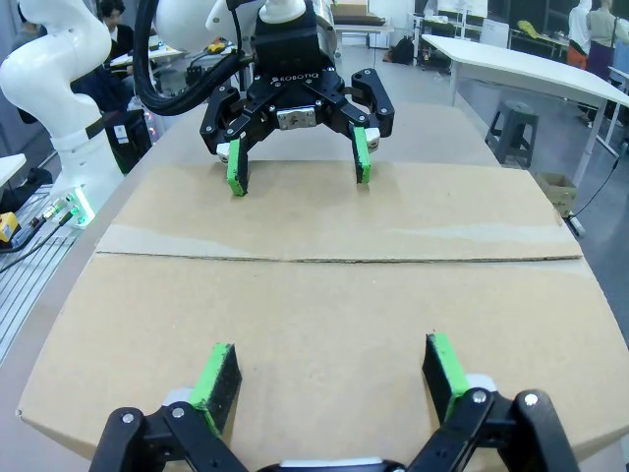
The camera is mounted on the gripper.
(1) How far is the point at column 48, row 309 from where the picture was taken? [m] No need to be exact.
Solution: 0.31
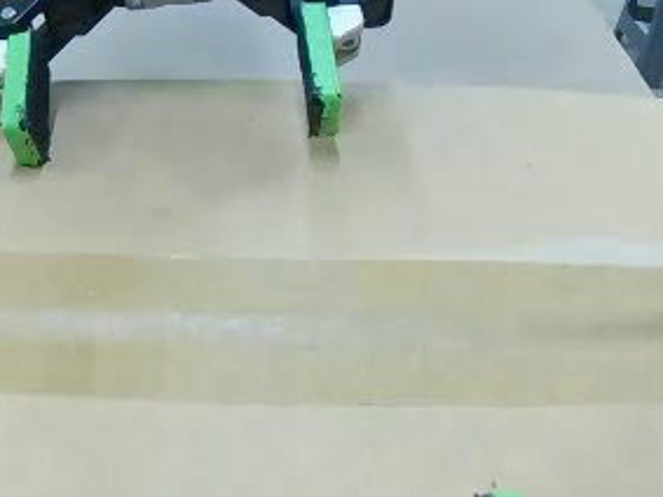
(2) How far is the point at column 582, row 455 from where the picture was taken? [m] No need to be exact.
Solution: 0.17
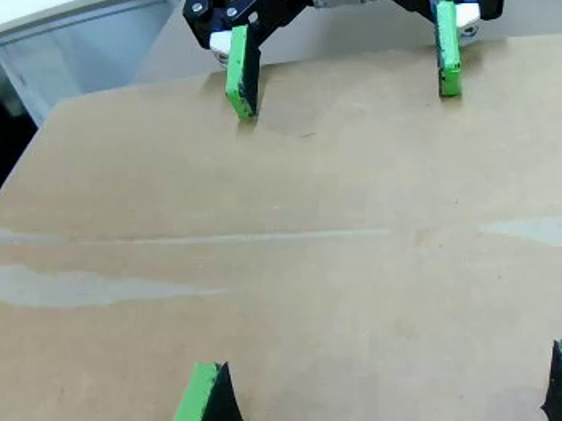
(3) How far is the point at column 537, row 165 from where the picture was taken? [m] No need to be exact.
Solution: 0.20
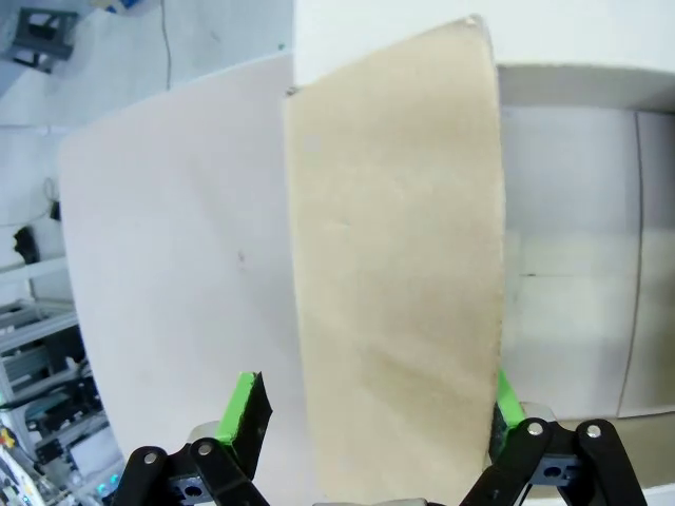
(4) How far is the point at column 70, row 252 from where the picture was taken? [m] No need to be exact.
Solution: 0.44
